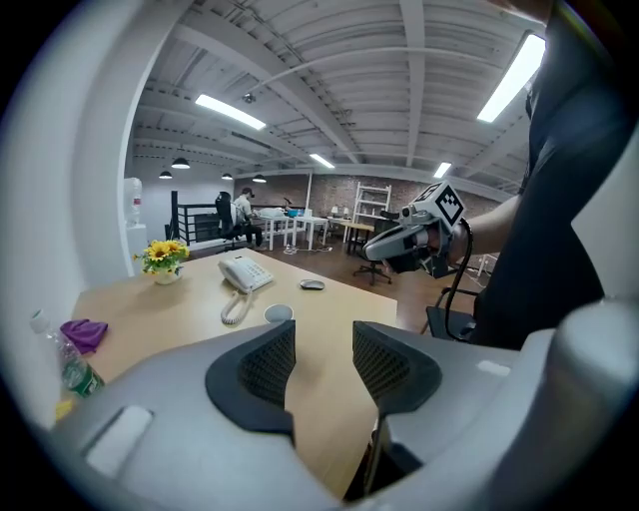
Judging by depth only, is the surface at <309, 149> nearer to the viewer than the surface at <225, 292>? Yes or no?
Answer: no
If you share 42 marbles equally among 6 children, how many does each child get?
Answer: Each child gets 7 marbles.
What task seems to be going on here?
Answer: Someone seems to be using hand-held grippers to handle or arrange things on an office desk.
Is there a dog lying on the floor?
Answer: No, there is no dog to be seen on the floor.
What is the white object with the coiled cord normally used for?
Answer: Making phone calls
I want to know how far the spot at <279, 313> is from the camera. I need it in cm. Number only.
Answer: 36.8
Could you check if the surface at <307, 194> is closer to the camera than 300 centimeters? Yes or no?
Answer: no
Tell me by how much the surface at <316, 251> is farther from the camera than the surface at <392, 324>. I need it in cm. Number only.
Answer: 333.2
